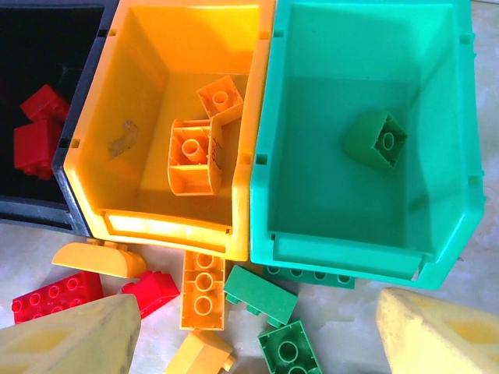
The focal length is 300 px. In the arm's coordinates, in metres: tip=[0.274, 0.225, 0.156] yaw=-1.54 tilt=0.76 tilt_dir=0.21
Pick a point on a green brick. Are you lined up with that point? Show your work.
Green brick: pixel (262, 294)
Where the gripper would land if lowered straight down: (285, 294)
Gap right in the image ≈ -0.015 m
Gap up in the image ≈ -0.001 m
Image right, in the arm's axes = (cos(yaw), sin(yaw)) = (cos(-1.54), sin(-1.54)) = (0.031, -1.000)
Image up, in the arm's axes = (-sin(yaw), cos(yaw)) = (1.000, 0.031)
Move = gap right × image right + gap up × image up = -0.015 × (0.031, -1.000) + (-0.001) × (1.000, 0.031) = (-0.001, 0.015) m
New position = tip + move = (0.274, 0.225) + (-0.001, 0.015) = (0.273, 0.240) m
Distance to move = √((-0.001)² + 0.015²) = 0.015 m
Lined up (within 0.02 m)? 0.015 < 0.02, so yes
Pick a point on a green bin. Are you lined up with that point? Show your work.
Green bin: pixel (351, 261)
Where the gripper would land if lowered straight down: (285, 294)
Gap right in the image ≈ 0.044 m
Gap up in the image ≈ 0.020 m
Image right, in the arm's axes = (cos(yaw), sin(yaw)) = (cos(-1.54), sin(-1.54)) = (0.031, -1.000)
Image up, in the arm's axes = (-sin(yaw), cos(yaw)) = (1.000, 0.031)
Move = gap right × image right + gap up × image up = 0.044 × (0.031, -1.000) + 0.020 × (1.000, 0.031) = (0.021, -0.043) m
New position = tip + move = (0.274, 0.225) + (0.021, -0.043) = (0.295, 0.182) m
Distance to move = √(0.021² + (-0.043)²) = 0.048 m
Lined up (within 0.02 m)? 0.048 ≥ 0.02, so no
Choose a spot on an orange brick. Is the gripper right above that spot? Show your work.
Orange brick: pixel (203, 284)
Where the gripper would land if lowered straight down: (285, 294)
Gap right in the image ≈ -0.061 m
Gap up in the image ≈ 0.007 m
Image right, in the arm's axes = (cos(yaw), sin(yaw)) = (cos(-1.54), sin(-1.54)) = (0.031, -1.000)
Image up, in the arm's axes = (-sin(yaw), cos(yaw)) = (1.000, 0.031)
Move = gap right × image right + gap up × image up = -0.061 × (0.031, -1.000) + 0.007 × (1.000, 0.031) = (0.005, 0.061) m
New position = tip + move = (0.274, 0.225) + (0.005, 0.061) = (0.279, 0.286) m
Distance to move = √(0.005² + 0.061²) = 0.061 m
Lined up (within 0.02 m)? 0.061 ≥ 0.02, so no
